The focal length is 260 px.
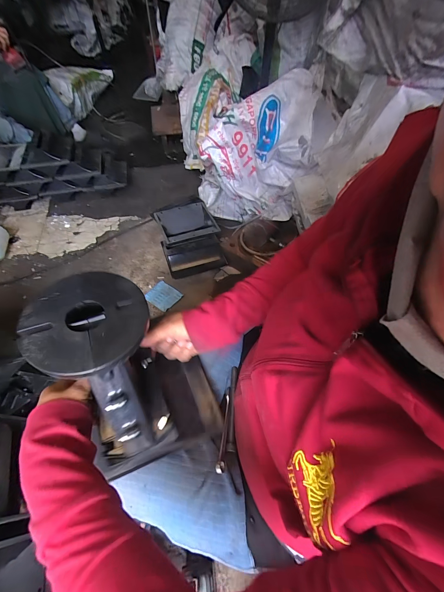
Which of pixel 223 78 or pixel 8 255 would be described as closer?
pixel 8 255

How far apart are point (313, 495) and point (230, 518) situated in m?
0.241

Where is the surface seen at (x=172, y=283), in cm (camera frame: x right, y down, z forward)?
(-22.2, -4.5, 117.4)

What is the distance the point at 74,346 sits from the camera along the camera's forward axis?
23.0 cm

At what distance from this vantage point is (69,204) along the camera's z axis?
1.530 m

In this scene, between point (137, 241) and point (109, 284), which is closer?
point (109, 284)

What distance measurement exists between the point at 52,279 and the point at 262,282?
1.141 metres

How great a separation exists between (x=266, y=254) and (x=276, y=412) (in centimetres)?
93.2

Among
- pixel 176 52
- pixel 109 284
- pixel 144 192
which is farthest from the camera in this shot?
pixel 176 52

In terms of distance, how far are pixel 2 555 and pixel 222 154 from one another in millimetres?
1350

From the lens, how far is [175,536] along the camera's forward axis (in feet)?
1.149

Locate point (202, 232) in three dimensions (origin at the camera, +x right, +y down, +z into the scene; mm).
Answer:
(-81, -262, 1136)

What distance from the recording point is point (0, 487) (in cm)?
54.8

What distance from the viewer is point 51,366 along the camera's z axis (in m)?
0.217

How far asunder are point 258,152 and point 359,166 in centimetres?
53.6

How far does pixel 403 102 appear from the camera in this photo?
519 mm

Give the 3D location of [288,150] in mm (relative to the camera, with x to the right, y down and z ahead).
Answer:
(238, -512, 988)

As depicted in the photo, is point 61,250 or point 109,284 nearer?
point 109,284

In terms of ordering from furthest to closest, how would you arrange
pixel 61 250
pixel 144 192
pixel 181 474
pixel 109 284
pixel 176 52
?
pixel 176 52 > pixel 144 192 > pixel 61 250 > pixel 181 474 > pixel 109 284

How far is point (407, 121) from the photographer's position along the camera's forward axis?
0.797ft

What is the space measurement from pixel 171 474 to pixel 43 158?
1.620 m

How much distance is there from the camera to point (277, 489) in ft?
0.911

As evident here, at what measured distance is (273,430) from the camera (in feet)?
0.787
